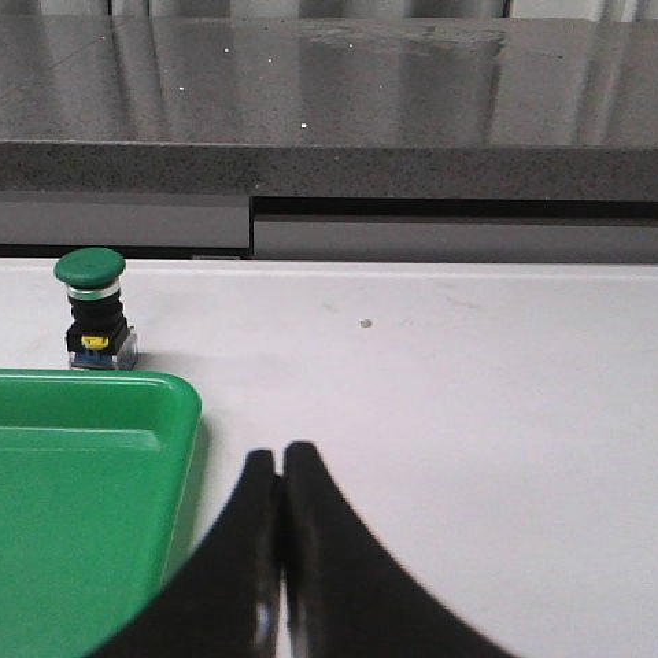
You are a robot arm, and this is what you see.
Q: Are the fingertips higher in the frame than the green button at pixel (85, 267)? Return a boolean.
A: False.
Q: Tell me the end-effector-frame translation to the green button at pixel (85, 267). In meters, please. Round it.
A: Move 0.11m to the left, 0.04m down and 0.26m forward.
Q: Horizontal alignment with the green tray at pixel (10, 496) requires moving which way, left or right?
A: I'm going with left.
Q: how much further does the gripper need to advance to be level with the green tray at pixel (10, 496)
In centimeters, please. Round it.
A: 18cm or so.
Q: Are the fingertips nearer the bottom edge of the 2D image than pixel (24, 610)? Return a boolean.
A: False.
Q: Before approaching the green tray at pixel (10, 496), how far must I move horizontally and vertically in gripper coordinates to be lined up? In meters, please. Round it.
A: Aligning the claw with the green tray at pixel (10, 496) in the end effector's frame takes 0.13m to the left and 0.13m down.
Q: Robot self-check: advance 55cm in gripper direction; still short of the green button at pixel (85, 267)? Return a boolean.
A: False
